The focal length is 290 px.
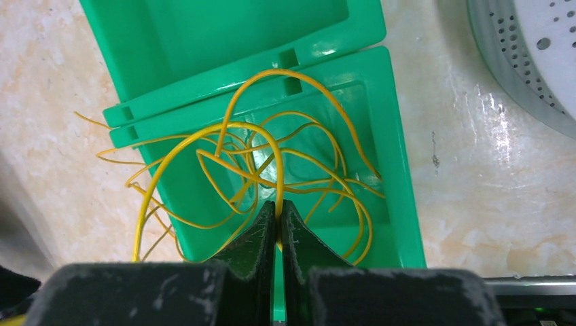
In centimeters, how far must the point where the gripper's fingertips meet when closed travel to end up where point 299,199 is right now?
6.5

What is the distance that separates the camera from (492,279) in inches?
7.39

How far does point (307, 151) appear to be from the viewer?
19.8 cm

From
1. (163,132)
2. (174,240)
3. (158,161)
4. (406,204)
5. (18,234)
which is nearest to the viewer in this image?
(406,204)

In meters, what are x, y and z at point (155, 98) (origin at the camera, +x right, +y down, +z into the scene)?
(-0.061, -0.031, 0.135)

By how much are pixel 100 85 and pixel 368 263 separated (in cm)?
26.0

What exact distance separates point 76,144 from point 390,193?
30.6cm

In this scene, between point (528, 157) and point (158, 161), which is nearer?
point (528, 157)

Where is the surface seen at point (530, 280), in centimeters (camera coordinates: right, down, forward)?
(15.0, 7.1, 17.9)

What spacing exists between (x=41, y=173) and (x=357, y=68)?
37.7cm

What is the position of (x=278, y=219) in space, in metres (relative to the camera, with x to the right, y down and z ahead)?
(-0.004, 0.022, 0.120)

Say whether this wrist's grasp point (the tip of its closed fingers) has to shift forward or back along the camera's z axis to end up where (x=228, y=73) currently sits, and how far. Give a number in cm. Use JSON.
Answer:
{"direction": "back", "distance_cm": 3.0}

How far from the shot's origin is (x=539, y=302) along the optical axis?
0.579 feet

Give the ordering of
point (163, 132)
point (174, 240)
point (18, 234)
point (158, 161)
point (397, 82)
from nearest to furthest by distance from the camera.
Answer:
point (163, 132) → point (397, 82) → point (158, 161) → point (174, 240) → point (18, 234)

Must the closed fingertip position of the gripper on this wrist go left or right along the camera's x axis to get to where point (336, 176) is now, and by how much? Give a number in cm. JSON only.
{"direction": "right", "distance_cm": 3.4}

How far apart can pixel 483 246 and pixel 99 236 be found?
36.4 centimetres

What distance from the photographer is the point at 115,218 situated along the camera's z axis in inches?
11.98

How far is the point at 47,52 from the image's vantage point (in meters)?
0.260

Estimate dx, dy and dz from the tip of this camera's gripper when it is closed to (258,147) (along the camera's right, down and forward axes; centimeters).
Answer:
(-1.5, -3.1, 3.4)

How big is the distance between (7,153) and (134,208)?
187 mm

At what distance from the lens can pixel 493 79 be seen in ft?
0.503

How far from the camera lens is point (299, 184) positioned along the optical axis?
203mm

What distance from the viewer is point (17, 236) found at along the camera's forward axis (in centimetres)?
39.1

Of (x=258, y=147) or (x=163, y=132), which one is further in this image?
(x=258, y=147)

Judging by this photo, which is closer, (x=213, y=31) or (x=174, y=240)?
(x=213, y=31)

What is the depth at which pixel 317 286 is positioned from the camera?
0.032 metres
